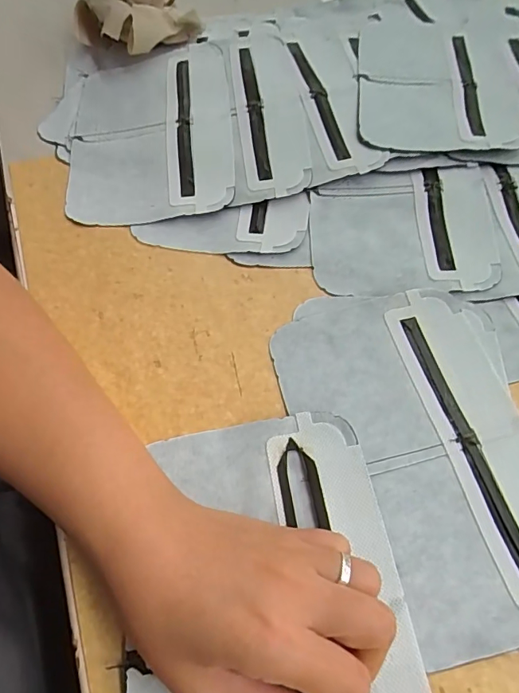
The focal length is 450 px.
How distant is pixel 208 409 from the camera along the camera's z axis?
0.267m

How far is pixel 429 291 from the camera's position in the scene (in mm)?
300

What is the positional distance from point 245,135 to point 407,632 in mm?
342

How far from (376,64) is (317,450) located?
344 millimetres

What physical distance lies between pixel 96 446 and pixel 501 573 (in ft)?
0.682

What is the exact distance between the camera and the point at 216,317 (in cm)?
29.9

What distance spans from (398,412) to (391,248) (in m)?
0.121

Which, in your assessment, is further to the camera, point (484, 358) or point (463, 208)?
point (463, 208)

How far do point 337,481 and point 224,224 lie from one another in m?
0.199

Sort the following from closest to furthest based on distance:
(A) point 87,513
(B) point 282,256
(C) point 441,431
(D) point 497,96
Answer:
(A) point 87,513 < (C) point 441,431 < (B) point 282,256 < (D) point 497,96

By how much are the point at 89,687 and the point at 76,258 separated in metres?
0.250

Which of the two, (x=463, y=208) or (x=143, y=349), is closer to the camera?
(x=143, y=349)

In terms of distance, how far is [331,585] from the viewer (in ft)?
0.611

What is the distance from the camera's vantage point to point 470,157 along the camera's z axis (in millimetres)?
339

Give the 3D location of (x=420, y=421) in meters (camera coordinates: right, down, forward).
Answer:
(0.093, 0.044, 0.260)

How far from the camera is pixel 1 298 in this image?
9.48 inches

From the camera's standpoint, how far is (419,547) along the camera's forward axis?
230 mm

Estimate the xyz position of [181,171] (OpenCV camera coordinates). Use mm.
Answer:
(-61, -136, 351)

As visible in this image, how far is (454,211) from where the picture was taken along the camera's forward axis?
1.072 feet

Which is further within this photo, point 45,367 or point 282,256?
point 282,256

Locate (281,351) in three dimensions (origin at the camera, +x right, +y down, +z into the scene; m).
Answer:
(0.014, 0.003, 0.285)

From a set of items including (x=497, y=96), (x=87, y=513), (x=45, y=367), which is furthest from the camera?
(x=497, y=96)

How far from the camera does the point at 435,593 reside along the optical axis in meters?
0.219
